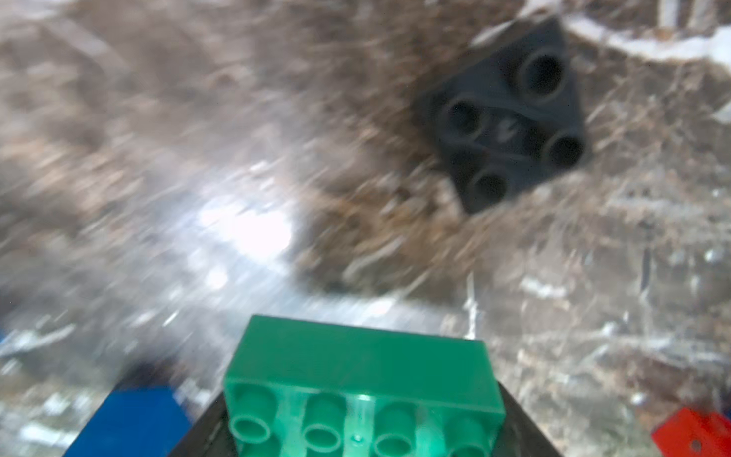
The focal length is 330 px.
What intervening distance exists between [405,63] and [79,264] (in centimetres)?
13.2

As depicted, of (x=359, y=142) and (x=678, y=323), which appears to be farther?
(x=678, y=323)

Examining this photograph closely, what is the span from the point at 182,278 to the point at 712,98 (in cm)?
16.8

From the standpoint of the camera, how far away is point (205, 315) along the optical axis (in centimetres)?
13.0

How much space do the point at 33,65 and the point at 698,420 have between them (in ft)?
0.831

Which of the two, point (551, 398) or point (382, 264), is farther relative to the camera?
point (551, 398)

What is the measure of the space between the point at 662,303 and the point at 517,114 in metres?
0.094

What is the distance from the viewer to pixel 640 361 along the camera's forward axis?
129 mm

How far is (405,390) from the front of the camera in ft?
0.261

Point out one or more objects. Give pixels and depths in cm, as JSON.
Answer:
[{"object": "black square brick", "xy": [507, 121], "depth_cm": 7.2}, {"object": "green oblong brick", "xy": [365, 411], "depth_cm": 8.0}]

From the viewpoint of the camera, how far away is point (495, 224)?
0.106 meters

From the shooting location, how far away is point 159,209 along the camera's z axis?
0.110 meters

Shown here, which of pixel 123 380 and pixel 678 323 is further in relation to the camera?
pixel 123 380

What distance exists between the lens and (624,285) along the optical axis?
0.372 feet

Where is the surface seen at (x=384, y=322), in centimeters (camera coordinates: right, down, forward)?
(0.7, 3.2, 12.6)

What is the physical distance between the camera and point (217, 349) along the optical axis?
0.138 meters

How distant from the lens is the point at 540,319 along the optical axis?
122 millimetres

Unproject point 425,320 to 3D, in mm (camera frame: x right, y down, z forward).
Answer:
(22, 31, 125)
